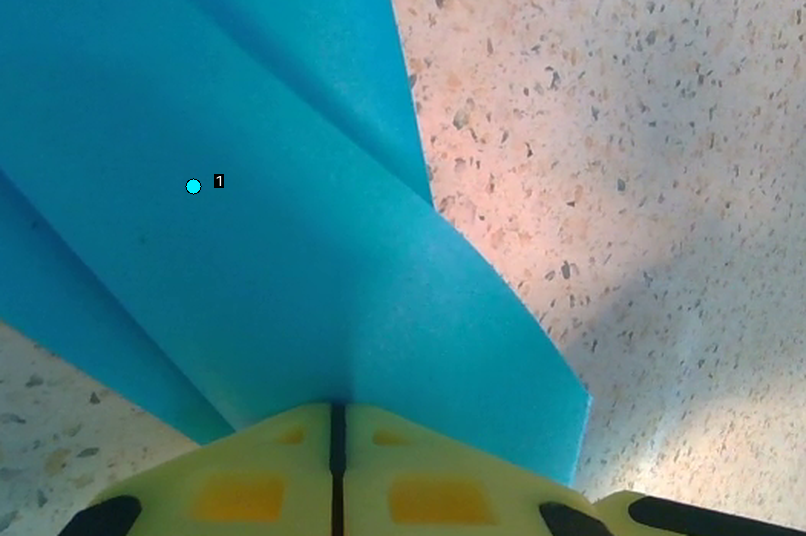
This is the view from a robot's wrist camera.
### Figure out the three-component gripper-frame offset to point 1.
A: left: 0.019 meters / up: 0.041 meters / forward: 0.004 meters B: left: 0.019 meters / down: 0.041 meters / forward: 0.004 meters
A

